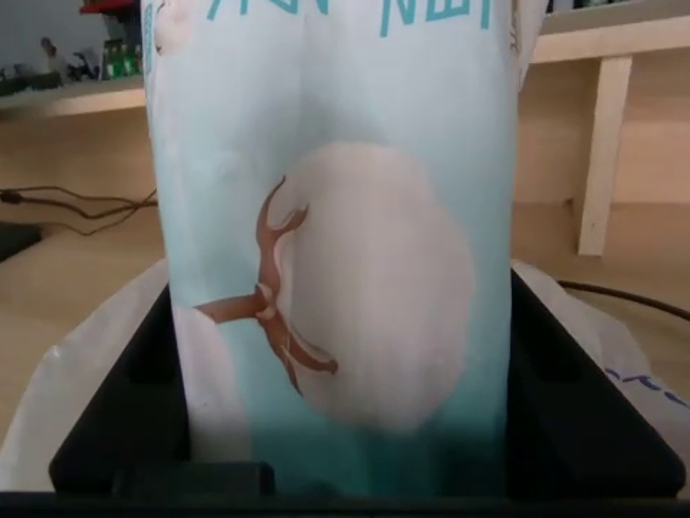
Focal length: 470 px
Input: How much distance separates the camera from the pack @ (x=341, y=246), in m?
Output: 0.078 m
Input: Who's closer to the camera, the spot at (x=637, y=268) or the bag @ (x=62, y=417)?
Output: the bag @ (x=62, y=417)
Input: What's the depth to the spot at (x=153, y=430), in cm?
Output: 7.0 cm
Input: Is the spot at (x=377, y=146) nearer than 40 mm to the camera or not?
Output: no
